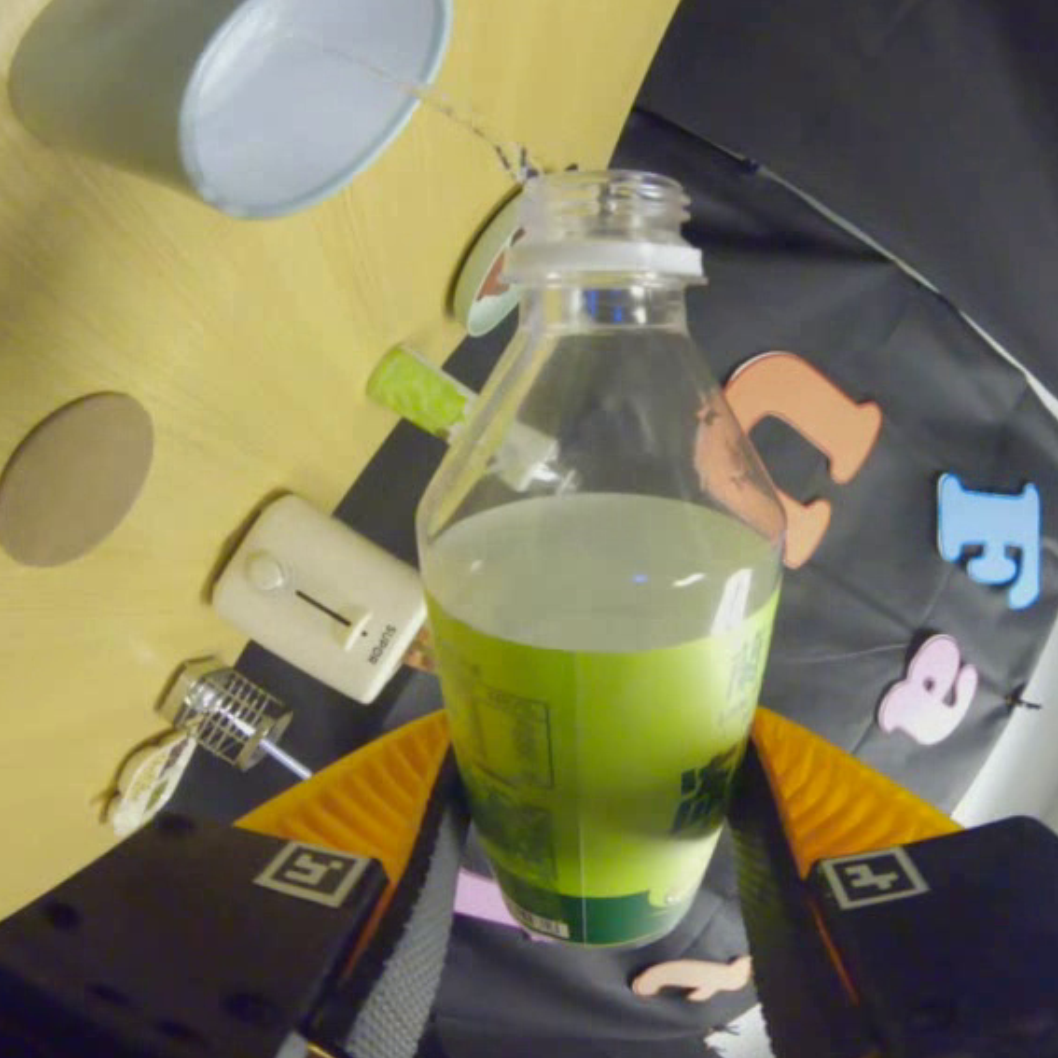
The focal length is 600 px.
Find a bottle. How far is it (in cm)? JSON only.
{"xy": [603, 560], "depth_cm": 7.9}
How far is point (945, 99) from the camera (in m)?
0.660
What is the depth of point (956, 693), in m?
0.997
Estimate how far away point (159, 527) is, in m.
0.327
